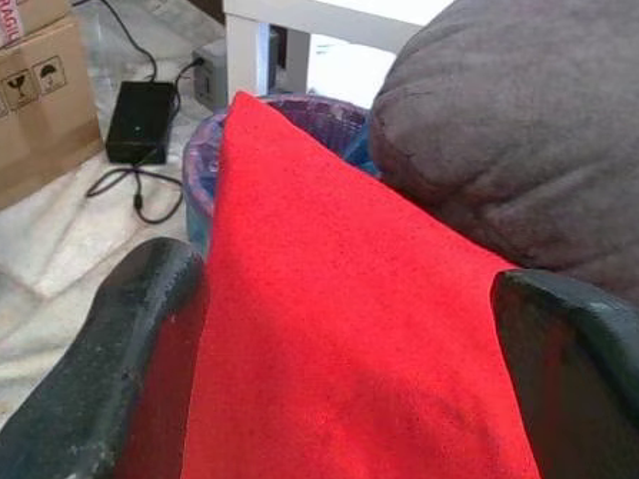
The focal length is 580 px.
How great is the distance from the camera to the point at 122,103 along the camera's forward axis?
105.2 cm

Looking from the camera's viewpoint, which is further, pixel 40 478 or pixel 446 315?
pixel 446 315

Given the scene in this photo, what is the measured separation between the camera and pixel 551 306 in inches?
3.20

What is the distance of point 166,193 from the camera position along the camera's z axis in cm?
96.7

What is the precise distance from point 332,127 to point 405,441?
1.895 ft

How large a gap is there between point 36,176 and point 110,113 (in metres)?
0.226

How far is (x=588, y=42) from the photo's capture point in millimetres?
256

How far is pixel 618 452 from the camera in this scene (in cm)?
6.5

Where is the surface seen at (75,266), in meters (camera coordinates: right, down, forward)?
(-0.357, 0.040, 0.842)

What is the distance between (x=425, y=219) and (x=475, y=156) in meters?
0.037

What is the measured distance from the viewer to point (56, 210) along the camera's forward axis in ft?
2.989

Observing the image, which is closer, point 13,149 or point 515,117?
point 515,117

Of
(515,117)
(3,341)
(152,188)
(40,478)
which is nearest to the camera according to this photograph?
(40,478)

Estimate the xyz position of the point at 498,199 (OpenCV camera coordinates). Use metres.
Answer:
(0.075, -0.017, 0.248)

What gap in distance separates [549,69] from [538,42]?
1.8cm

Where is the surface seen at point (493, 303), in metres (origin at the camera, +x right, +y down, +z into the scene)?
(0.032, 0.012, 0.106)

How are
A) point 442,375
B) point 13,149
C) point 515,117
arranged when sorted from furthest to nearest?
point 13,149, point 515,117, point 442,375

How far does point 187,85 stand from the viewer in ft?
3.839

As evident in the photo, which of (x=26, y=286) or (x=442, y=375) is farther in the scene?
(x=26, y=286)

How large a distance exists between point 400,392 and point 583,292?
0.458ft

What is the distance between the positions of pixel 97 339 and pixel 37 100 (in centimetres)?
91.6

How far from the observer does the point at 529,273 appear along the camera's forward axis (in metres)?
0.096

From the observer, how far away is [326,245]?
24.6 centimetres
